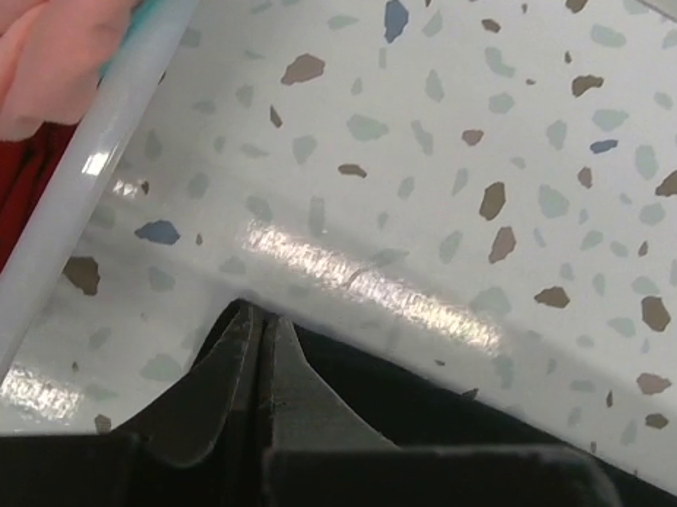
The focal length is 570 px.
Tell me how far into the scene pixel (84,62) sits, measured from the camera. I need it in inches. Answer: 5.5 inches
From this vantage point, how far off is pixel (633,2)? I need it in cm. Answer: 31.1 centimeters
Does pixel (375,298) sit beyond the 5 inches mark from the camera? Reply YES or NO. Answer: YES
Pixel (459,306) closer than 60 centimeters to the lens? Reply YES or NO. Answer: YES
